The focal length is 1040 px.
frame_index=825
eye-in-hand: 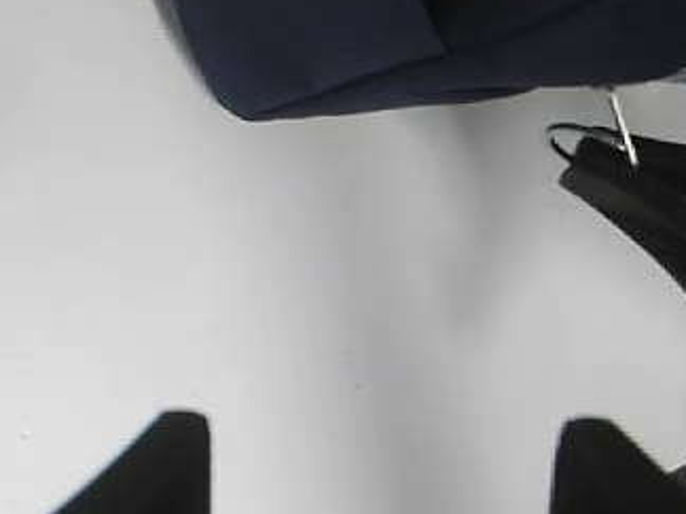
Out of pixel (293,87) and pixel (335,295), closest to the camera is pixel (293,87).
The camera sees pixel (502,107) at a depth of 41 cm.
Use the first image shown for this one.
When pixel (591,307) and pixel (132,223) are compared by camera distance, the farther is pixel (591,307).
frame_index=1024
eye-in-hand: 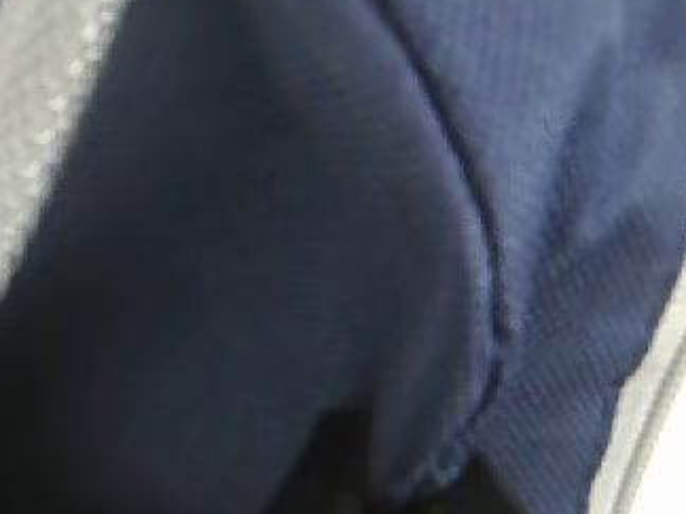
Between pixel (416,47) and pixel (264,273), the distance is 3 cm.
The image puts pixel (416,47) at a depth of 10 cm.
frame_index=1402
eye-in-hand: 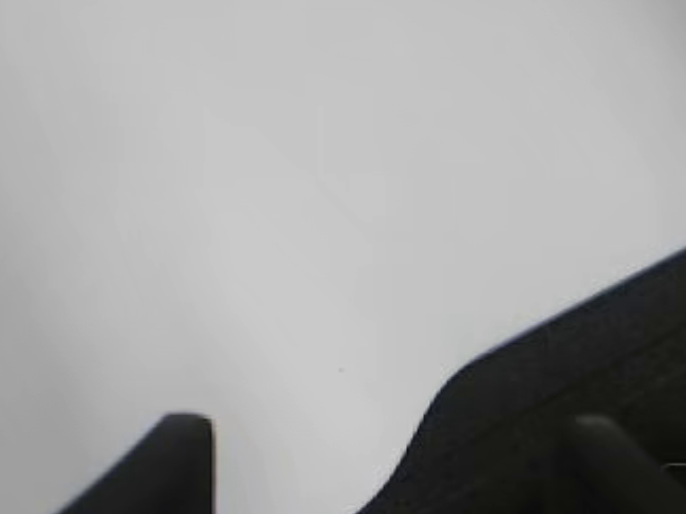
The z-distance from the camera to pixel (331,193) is 35 cm.
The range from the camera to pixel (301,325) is 34 cm.
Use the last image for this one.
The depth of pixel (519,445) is 104 cm.
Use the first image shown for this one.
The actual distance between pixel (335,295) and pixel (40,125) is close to 12 cm.
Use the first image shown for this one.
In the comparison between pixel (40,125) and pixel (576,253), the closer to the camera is pixel (40,125).
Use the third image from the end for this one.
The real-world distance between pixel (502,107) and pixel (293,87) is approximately 13 cm.
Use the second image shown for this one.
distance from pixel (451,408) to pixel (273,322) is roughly 3 cm
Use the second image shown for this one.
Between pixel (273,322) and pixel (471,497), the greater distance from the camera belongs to pixel (273,322).
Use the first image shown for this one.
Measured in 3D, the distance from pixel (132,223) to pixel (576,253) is 18 cm.
